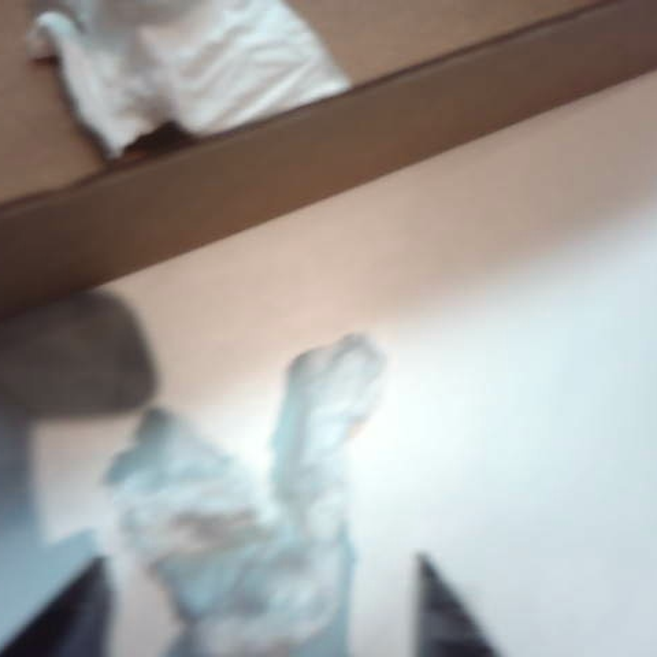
Q1. Say whether the box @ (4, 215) is left of the gripper. (yes/no)
A1. yes

Q2. Based on the wrist camera image, which vertical direction must the end effector shift to point directly at the box?
A2. up

Q3. For this image, determine the depth of the box. I need it in cm.
A3. approximately 6.2 centimeters

